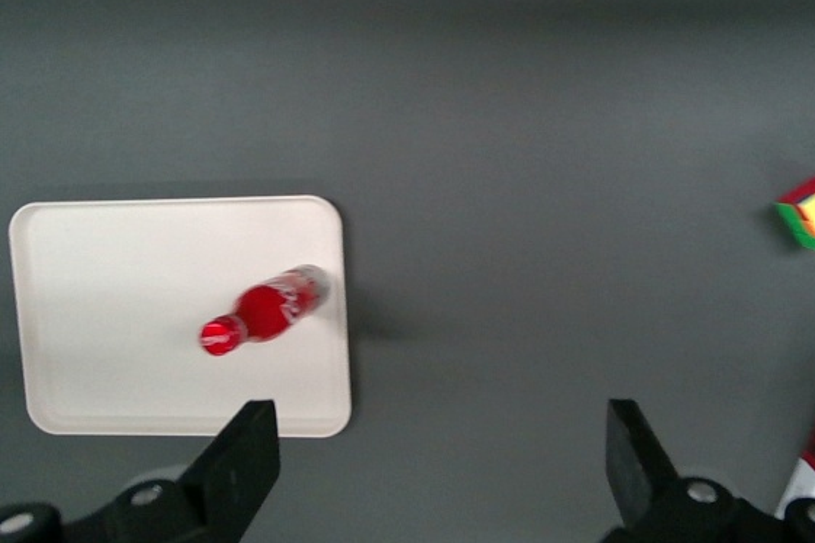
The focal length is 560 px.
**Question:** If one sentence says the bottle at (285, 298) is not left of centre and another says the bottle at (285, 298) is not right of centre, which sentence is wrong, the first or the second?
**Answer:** The first

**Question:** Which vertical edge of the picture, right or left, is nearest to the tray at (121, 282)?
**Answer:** Left

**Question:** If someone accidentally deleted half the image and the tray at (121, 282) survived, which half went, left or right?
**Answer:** Right

